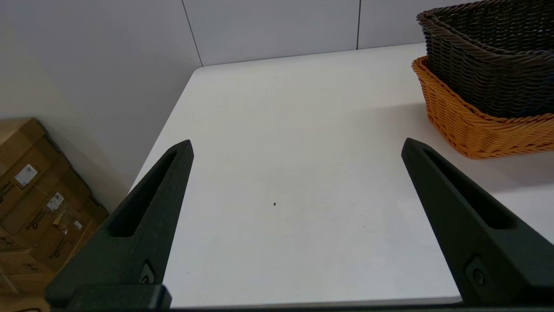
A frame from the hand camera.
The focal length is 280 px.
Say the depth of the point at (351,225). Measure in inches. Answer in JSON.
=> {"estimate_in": 13.1}
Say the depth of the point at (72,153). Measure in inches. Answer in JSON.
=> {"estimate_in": 36.7}
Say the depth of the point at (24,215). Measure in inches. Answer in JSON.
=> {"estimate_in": 32.3}
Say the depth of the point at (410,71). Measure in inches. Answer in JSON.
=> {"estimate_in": 23.0}
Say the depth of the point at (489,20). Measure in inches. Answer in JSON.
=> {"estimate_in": 16.9}
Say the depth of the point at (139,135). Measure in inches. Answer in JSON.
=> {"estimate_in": 34.0}
